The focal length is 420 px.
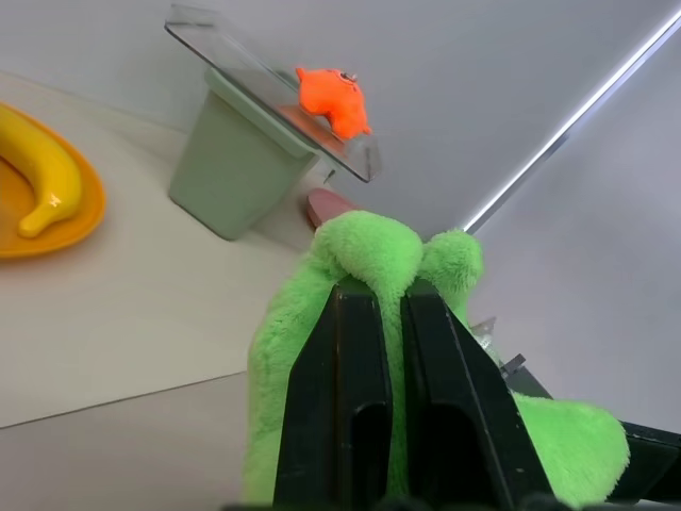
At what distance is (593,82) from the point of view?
1023 millimetres

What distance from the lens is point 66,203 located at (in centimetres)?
32.4

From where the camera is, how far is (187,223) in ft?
1.52

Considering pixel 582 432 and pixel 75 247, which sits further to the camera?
pixel 75 247

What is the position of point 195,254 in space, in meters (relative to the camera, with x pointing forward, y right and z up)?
(0.433, -0.148, 0.003)

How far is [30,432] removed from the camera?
22.3 centimetres

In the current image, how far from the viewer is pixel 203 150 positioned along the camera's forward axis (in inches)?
16.81

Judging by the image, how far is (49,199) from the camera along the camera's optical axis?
31.4 cm

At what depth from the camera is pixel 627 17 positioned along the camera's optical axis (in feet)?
3.04

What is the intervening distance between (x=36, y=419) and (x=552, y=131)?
46.34 inches

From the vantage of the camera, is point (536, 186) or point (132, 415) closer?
point (132, 415)

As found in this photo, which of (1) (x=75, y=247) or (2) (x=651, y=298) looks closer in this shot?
(1) (x=75, y=247)

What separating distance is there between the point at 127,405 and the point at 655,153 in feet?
3.74

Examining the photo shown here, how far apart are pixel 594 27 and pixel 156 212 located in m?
0.99

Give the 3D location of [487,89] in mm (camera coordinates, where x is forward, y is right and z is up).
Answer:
(881, 315, 356)

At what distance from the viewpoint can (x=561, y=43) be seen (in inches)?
34.90

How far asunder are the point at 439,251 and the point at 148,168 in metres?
0.48
